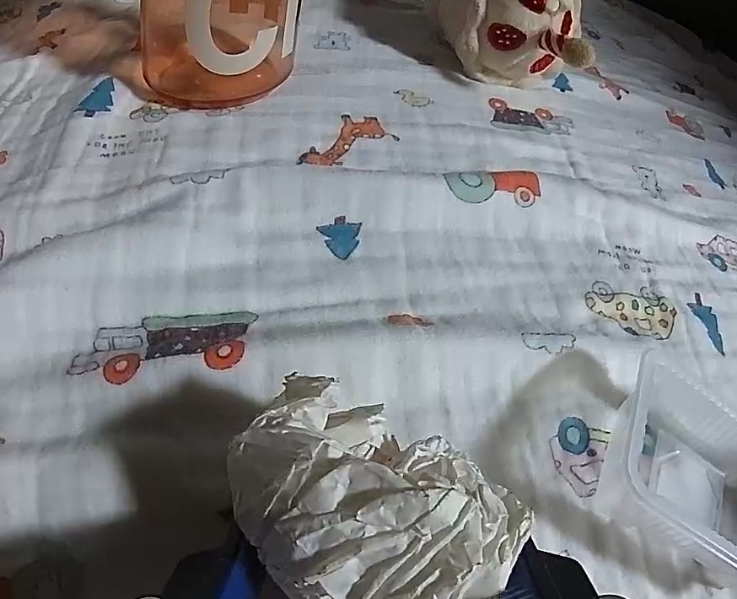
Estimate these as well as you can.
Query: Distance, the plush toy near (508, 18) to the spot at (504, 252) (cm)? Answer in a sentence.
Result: The Euclidean distance from the plush toy near (508, 18) to the spot at (504, 252) measures 14.2 cm.
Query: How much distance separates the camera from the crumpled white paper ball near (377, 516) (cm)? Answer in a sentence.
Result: The estimated depth of the crumpled white paper ball near (377, 516) from the camera is 8.4 cm.
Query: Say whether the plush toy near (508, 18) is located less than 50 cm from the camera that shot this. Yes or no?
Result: yes
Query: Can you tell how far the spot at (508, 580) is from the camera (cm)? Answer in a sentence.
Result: From the lens, the spot at (508, 580) is about 9.3 cm away.
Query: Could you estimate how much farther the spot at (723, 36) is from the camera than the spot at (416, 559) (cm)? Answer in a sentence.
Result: From the camera, the spot at (723, 36) is more distant than the spot at (416, 559) by 45.1 cm.
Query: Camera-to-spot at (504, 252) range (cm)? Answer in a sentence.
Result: The z-distance from the camera to the spot at (504, 252) is 19.8 cm.
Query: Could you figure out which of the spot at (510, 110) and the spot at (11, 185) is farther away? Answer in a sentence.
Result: From the camera's viewpoint, the farther of the spot at (510, 110) and the spot at (11, 185) is the spot at (510, 110).
